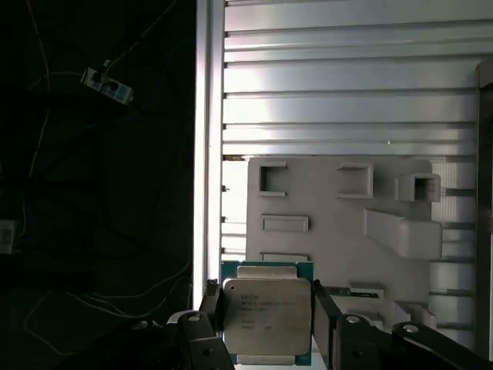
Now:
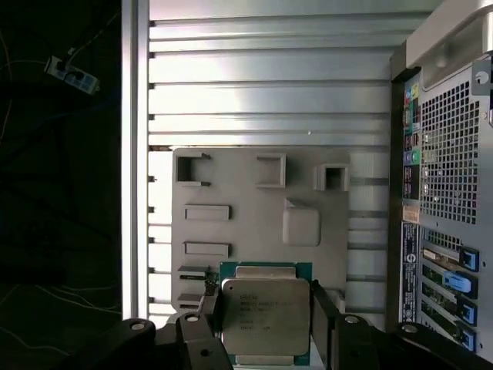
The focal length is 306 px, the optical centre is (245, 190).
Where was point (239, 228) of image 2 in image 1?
[318, 240]
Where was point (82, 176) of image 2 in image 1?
[114, 184]
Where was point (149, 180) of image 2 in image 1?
[222, 190]
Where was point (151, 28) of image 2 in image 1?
[226, 39]
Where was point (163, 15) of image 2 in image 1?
[238, 26]
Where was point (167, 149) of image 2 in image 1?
[240, 159]
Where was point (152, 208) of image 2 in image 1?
[224, 218]
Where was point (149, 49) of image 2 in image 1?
[224, 59]
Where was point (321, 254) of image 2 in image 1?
[399, 267]
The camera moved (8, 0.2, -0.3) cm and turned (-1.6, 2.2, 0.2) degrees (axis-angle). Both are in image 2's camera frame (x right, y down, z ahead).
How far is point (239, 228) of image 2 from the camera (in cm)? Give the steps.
Match in image 1: (318, 240)
Lens distortion: small
Corrected for the turn = (318, 240) rotated by (1.6, -2.2, -0.2) degrees = (306, 231)
Disparity in x = 306 - 239 = 67 px
Pixels from centre = 306 - 245 = 61 px
Depth = (focal length · move right - pixels from centre · move ahead) / disparity = (306 · 8 - 61 · (-0.3)) / 67 = (2448 - (-18.3)) / 67 = 2466.3 / 67 = 36.8 cm
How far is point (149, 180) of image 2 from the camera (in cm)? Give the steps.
Match in image 1: (222, 190)
Lens distortion: small
Corrected for the turn = (222, 190) rotated by (1.6, -2.2, -0.2) degrees = (210, 182)
Disparity in x = 210 - 149 = 61 px
Pixels from centre = 210 - 245 = -35 px
Depth = (focal length · move right - pixels from centre · move ahead) / disparity = (306 · 8 - (-35) · (-0.3)) / 61 = (2448 - 10.5) / 61 = 2437.5 / 61 = 40.0 cm
